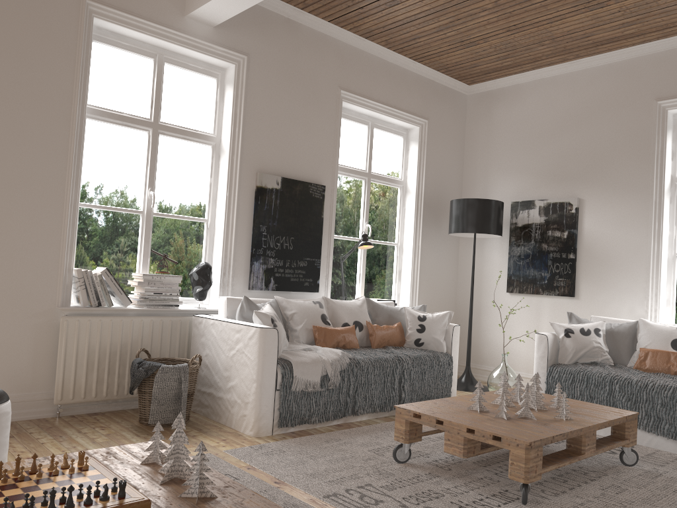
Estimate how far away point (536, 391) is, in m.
3.165
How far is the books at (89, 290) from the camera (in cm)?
375.3
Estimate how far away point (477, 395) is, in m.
3.041
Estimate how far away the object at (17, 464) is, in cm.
167.2
